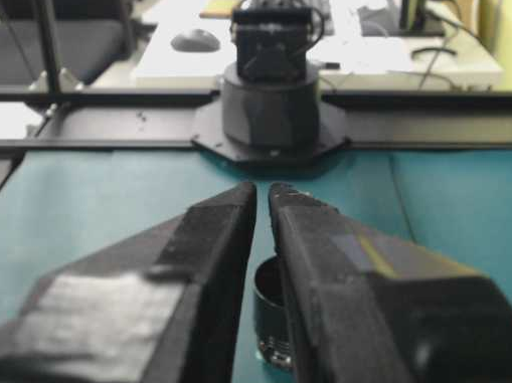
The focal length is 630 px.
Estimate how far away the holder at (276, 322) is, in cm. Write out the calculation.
Physical size ≈ 8.1 cm
Opposite edges: (262, 262), (276, 365)
Apparent size = √((276 − 262)² + (365 − 262)²) = 104 px
Depth = focal length × physical size ÷ apparent size = 630 × 8.1 ÷ 104 = 49.1 cm
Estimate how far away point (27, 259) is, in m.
0.61
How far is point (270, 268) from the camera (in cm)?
51.6
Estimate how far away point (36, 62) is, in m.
1.78
